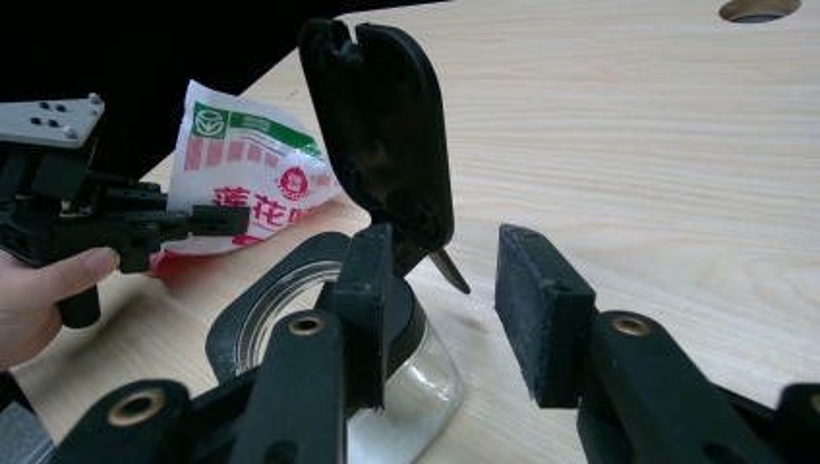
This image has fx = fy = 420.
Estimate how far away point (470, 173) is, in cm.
31.0
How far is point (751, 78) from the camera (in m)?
0.28
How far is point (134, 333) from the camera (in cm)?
31.7
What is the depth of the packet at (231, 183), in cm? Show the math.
Actual span ≈ 10.3 cm
Edges: (172, 172), (324, 202)
Span in the image = √((324 - 172)² + (202 - 172)²) = 155 px
Distance from the camera = focal length × actual span / span in the image = 420 × 10.3 / 155 = 27.9 cm
